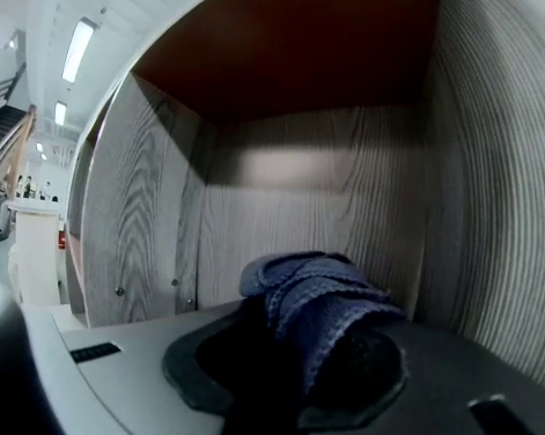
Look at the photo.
Depth estimate for the bunched blue cloth at (317, 286), please.
A. 18.3 cm
B. 38.5 cm
C. 8.7 cm
Answer:
C
Depth estimate for pixel (256, 279), please.
A. 10.0 cm
B. 4.8 cm
Answer:
A
Find the depth of pixel (138, 244).
A. 3.8 cm
B. 15.7 cm
C. 6.1 cm
D. 9.8 cm
Answer:
B
